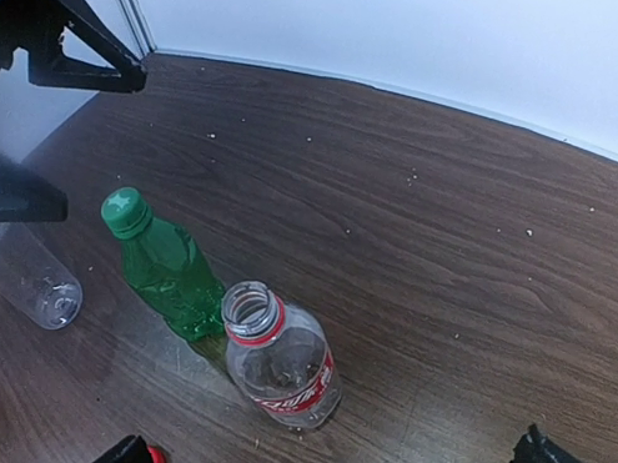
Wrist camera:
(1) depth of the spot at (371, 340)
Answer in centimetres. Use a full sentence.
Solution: The spot at (371, 340) appears at a camera distance of 34.1 centimetres.
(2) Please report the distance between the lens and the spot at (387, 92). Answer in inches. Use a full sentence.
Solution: Along the camera's viewing axis, the spot at (387, 92) is 21.8 inches out.
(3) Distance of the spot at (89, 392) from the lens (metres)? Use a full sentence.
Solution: From where the picture was taken, the spot at (89, 392) is about 0.349 metres away.
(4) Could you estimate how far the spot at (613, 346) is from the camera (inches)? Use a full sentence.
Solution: Along the camera's viewing axis, the spot at (613, 346) is 11.4 inches out.
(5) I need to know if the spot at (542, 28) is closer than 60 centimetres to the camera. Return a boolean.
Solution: true
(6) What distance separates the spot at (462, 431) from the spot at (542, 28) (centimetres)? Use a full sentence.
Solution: The spot at (462, 431) and the spot at (542, 28) sit about 42.4 centimetres from each other.
